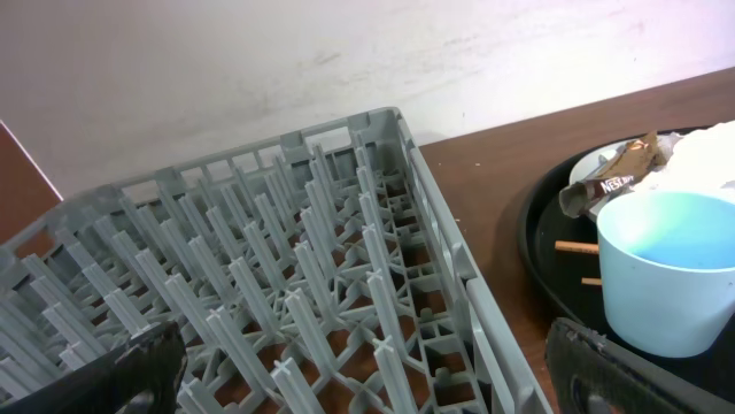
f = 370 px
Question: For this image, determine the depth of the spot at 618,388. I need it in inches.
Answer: roughly 2.7 in

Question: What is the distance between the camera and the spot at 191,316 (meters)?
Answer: roughly 0.308 m

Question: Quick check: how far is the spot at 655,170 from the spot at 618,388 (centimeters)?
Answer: roughly 35.7 cm

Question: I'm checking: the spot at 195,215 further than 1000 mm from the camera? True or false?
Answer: false

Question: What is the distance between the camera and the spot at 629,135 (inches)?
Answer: roughly 18.7 in

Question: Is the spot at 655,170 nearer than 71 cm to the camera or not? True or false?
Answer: true

